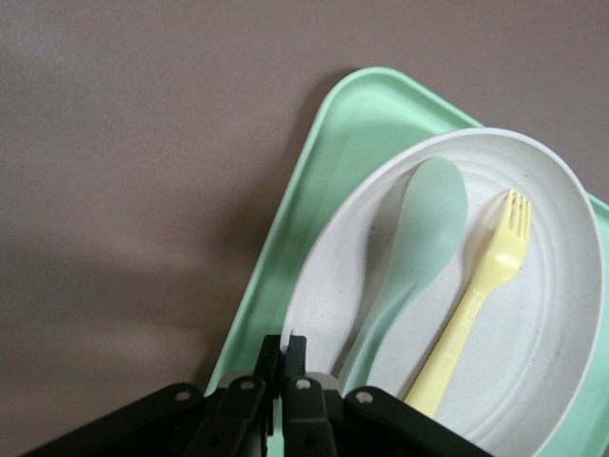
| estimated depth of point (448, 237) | 18.5 centimetres |
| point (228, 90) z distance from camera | 17.0 centimetres |
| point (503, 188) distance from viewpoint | 20.0 centimetres |
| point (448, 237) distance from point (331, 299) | 6.6 centimetres |
